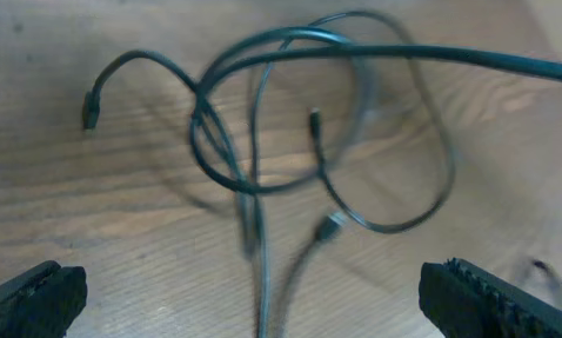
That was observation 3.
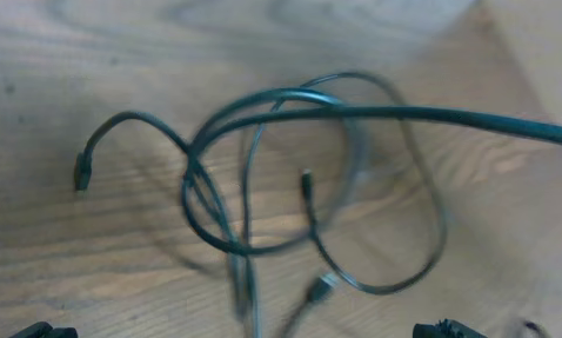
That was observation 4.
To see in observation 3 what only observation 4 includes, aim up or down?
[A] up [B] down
A
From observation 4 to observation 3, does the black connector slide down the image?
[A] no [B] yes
A
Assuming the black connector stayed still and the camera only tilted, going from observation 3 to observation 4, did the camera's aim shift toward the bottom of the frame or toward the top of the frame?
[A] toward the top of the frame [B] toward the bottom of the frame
A
